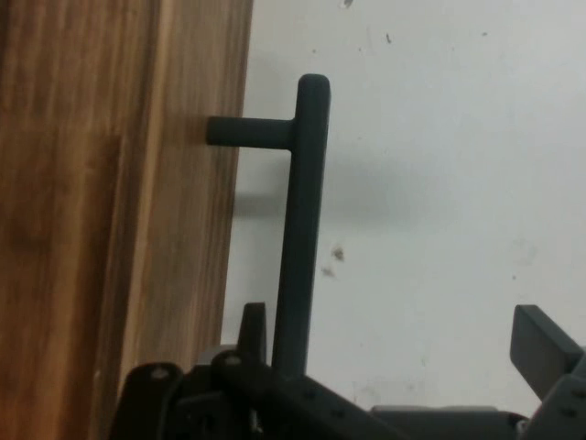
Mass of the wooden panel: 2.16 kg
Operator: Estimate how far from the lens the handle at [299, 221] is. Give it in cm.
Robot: roughly 24.4 centimeters
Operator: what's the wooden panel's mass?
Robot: The wooden panel's mass is 2.16 kg.
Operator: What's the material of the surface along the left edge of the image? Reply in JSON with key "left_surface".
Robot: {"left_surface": "brown wood"}
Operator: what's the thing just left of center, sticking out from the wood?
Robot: It's a black bar-style pull handle.
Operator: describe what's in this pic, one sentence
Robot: A dark gripper is positioned around a black bar handle attached to a brown wooden panel, with a scuffed whitish surface in the background.
